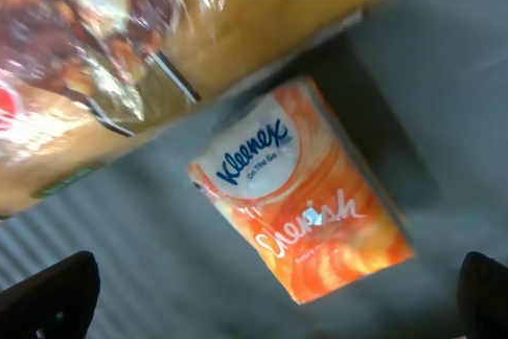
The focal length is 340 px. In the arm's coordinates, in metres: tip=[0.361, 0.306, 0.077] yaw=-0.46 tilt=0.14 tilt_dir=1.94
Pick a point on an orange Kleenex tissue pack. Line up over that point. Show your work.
Orange Kleenex tissue pack: at (298, 208)
Spot straight below the gripper: (279, 218)
Error right in the picture ≈ 0.007 m
Error up in the picture ≈ 0.004 m
Picture right, in the arm's axes = (cos(yaw), sin(yaw)) = (cos(-0.46), sin(-0.46)) = (0.896, -0.444)
Picture up, in the arm's axes = (-sin(yaw), cos(yaw)) = (0.444, 0.896)
Move = error right × picture right + error up × picture up = 0.007 × (0.896, -0.444) + 0.004 × (0.444, 0.896) = (0.008, 0.000) m
Goal = tip + move = (0.361, 0.306) + (0.008, 0.000) = (0.369, 0.306) m
Distance to move = √(0.008² + 0.000²) = 0.008 m
Lined up before the move (within 0.02 m)? 0.008 < 0.02, so yes
